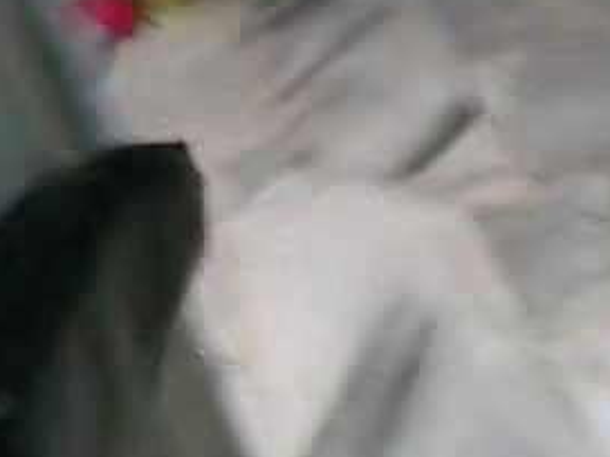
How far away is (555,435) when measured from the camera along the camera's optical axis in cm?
95.3

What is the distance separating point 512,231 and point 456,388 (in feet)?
0.835

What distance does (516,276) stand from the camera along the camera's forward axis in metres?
1.120

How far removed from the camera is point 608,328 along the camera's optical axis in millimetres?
1037

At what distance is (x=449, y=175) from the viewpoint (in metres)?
1.278

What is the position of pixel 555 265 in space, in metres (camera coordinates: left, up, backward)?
(-0.306, -0.046, -1.121)

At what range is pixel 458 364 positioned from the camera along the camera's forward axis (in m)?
1.040

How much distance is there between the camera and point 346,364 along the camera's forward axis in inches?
42.08

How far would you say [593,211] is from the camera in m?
1.182

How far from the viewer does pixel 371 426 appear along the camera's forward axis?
1.002m

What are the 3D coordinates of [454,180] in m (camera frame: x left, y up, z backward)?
(-0.207, 0.067, -1.273)

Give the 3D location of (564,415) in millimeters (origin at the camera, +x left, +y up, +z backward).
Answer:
(-270, -194, -968)

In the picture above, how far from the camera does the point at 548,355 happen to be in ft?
3.366
